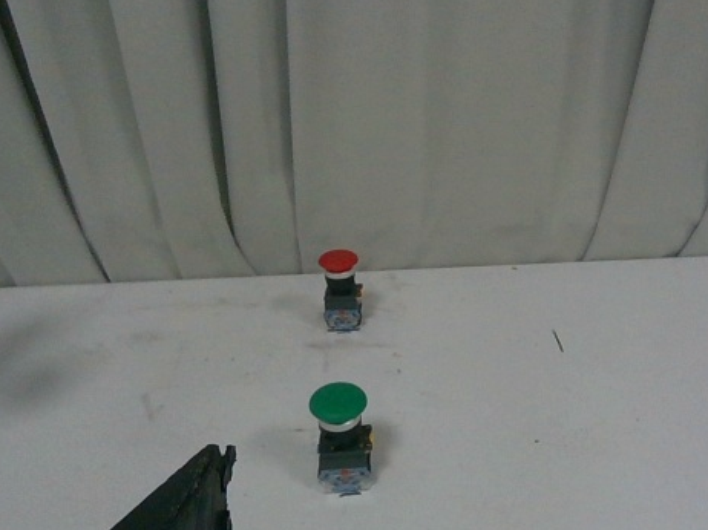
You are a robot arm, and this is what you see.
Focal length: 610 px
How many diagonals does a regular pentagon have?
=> A regular pentagon has five diagonals.
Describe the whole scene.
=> Two push buttons, one with a red mushroom-shaped cap and one with a green one, stand on a white surface that has a few marks and smudges. A pale grey curtain hangs behind them. Part of a black gripper shows at the lower left.
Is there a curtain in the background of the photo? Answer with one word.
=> Yes
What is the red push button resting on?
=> The red push button is resting on a white tabletop.
How far apart, point to point, are the white curtain @ 451,88 and the red button @ 340,287 (centimetres)? A rough figure will do.
=> Just about 22 cm.
Find which of the red button @ 340,287 and the green button @ 340,432 lies farther from the camera.
=> That's the red button.
Estimate depth: pixel 673,316. [centimetres] A rough figure will do.
=> Maybe 59 cm.
Where along the depth axis is the white curtain @ 451,88, counting from the camera (centimetres)? A rough figure will do.
=> I'd say 60 cm.
